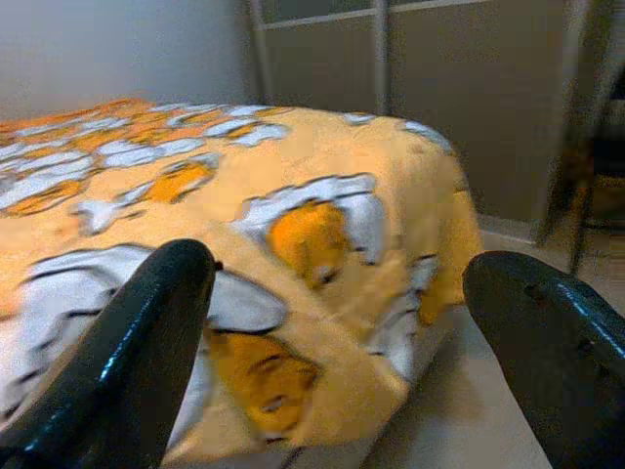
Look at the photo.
**please estimate depth for the surface at (447, 271)
Use centimetres.**
80.1 centimetres

**Of the surface at (234, 334) and the surface at (132, 208), is the latter farther from the camera?**
yes

**Which of the surface at (183, 438) and the surface at (56, 211) is at the front, depth-wise?**
the surface at (183, 438)

**Along the viewing direction, how far away is the surface at (564, 54) (centimetres)?**
113.0 centimetres

